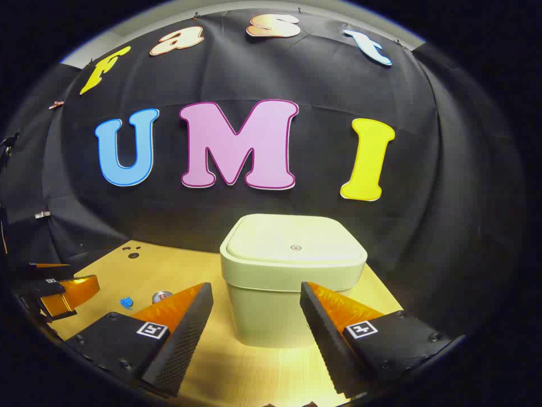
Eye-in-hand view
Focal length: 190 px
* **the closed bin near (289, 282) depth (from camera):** 0.186 m
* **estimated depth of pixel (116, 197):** 0.541 m
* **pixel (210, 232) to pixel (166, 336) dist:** 0.583 m
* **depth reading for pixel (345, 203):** 0.555 m
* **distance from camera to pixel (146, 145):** 0.467 m
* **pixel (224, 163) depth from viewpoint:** 0.505 m
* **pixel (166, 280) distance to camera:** 0.467 m
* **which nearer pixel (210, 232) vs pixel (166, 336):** pixel (166, 336)
